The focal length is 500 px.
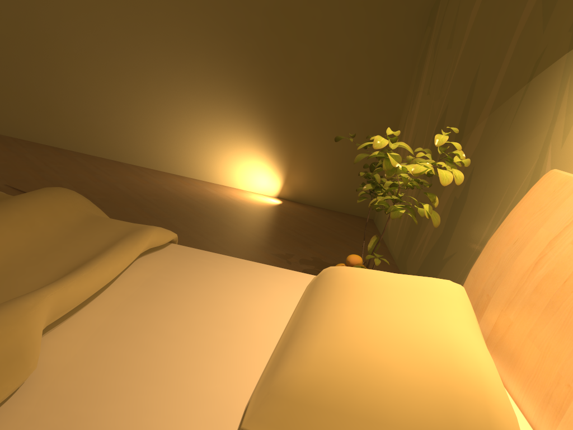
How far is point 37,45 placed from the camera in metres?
4.22

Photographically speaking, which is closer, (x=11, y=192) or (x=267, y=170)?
(x=11, y=192)

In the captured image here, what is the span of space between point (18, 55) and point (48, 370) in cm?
420

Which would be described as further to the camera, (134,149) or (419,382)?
(134,149)

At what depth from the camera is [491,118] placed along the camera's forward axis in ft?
7.30

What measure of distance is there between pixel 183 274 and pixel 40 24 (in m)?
3.75

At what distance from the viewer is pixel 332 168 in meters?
4.38

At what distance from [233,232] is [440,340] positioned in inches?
92.4

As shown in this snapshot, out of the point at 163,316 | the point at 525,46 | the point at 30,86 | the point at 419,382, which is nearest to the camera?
the point at 419,382

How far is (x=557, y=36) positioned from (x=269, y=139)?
278cm

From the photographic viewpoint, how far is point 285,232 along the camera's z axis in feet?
11.3

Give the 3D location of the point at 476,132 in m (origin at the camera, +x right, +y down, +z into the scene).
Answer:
(0.91, -0.40, 2.38)

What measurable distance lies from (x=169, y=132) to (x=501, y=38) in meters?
2.87

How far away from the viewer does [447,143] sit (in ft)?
9.12

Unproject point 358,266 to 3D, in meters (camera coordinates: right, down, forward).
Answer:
(0.24, 0.18, 1.69)

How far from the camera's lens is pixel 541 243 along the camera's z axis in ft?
4.29

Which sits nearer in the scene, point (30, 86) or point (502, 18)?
point (502, 18)

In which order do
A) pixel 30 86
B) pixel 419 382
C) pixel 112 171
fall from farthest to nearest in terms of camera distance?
pixel 30 86
pixel 112 171
pixel 419 382

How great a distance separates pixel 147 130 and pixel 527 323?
3.78 metres

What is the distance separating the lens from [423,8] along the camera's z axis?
4034 mm

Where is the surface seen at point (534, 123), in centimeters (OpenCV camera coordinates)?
(90, -33, 181)

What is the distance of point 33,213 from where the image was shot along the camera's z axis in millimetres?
1360

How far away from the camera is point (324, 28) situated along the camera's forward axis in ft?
13.5
